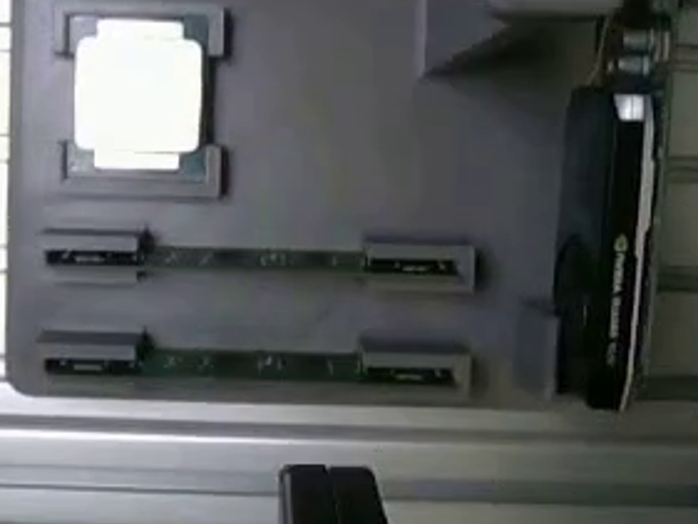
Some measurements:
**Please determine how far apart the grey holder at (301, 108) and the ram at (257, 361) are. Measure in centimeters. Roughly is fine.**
They're about 9cm apart.

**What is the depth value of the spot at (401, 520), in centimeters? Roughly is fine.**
Approximately 36cm.

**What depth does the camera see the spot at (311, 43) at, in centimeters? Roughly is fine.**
Its depth is about 34cm.

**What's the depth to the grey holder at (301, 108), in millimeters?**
The camera is 337mm from the grey holder at (301, 108).

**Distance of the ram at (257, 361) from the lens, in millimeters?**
It's 343mm away.

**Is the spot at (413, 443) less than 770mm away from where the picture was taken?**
yes

